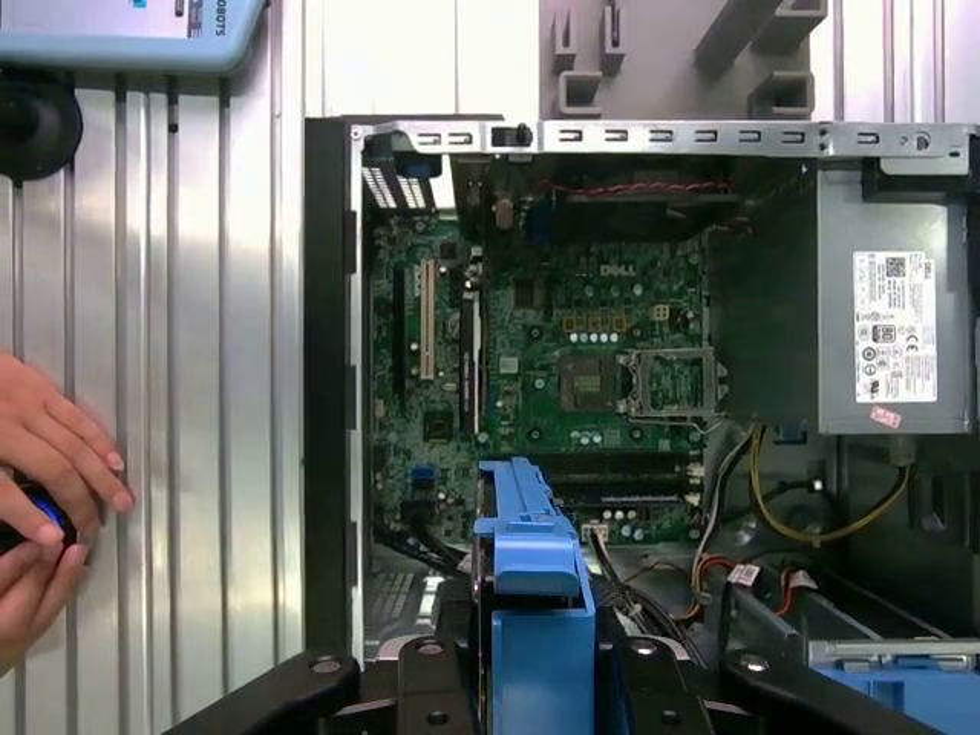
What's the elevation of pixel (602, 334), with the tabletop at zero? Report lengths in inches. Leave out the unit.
1.0
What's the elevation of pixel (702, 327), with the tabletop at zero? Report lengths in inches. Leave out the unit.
0.7
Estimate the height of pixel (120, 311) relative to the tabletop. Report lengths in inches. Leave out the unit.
0.0
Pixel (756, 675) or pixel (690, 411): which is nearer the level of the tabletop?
pixel (690, 411)
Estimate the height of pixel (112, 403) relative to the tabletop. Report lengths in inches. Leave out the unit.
0.0
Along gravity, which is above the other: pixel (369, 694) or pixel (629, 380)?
pixel (369, 694)
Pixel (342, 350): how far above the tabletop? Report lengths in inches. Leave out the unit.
6.9
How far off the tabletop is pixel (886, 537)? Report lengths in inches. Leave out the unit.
2.9
